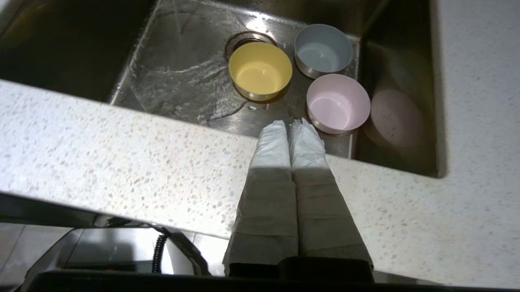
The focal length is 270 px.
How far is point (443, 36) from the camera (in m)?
0.326
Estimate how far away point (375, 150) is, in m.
0.388
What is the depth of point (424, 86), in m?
0.322
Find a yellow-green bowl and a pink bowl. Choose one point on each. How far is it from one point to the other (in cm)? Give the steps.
Yellow-green bowl: at (260, 70), depth ~ 49.3 cm
Pink bowl: at (337, 102), depth ~ 46.7 cm
Difference across the image ~ 15.0 cm
Depth difference = 49.3 - 46.7 = 2.6 cm
Distance = sqrt(difference across the image**2 + depth difference**2) = sqrt(15.0**2 + 2.6**2) = 15.2 cm
